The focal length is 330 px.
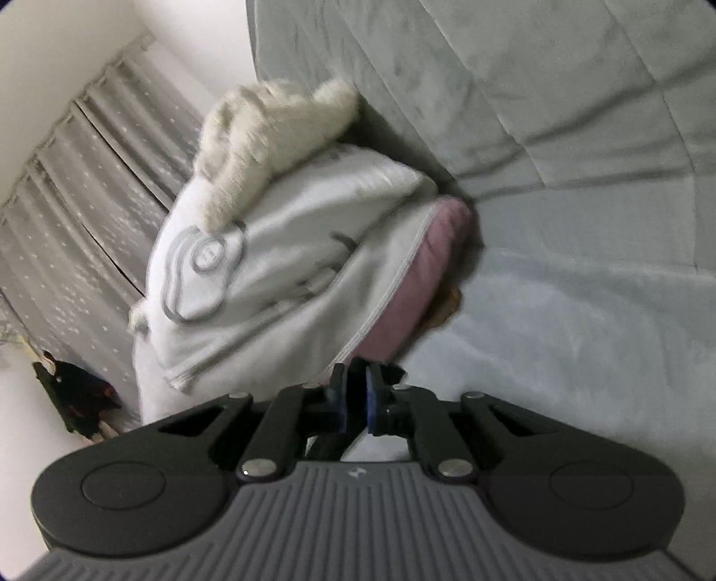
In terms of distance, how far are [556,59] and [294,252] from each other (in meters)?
0.284

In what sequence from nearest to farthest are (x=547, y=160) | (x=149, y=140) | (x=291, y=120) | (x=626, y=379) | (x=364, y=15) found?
(x=626, y=379) → (x=547, y=160) → (x=364, y=15) → (x=291, y=120) → (x=149, y=140)

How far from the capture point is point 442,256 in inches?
12.32

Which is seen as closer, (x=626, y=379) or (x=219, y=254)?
(x=626, y=379)

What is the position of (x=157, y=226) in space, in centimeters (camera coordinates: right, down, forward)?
(-139.6, -45.3, 197.7)

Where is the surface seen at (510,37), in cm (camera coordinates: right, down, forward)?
(9.3, -15.7, 14.4)

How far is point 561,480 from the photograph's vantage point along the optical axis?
1.84 inches

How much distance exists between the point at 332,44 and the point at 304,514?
449 millimetres

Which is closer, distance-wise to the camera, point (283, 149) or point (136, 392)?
point (283, 149)

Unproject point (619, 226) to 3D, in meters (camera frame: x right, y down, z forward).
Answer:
(0.168, -0.043, 0.165)

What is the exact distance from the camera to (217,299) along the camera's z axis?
1.067 feet

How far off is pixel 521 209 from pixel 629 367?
0.170m

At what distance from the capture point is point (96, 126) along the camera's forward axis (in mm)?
1671

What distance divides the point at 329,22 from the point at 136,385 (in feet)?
8.838

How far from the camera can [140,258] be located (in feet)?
6.475

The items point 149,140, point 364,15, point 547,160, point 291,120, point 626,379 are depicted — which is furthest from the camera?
point 149,140

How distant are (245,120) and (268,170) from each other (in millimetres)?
72

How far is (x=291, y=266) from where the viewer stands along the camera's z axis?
0.331 m

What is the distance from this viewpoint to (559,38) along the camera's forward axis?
0.117 metres

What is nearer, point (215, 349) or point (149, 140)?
point (215, 349)

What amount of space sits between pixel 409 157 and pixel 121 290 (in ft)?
7.831

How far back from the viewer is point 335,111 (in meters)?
0.362

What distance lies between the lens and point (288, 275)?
1.089 ft
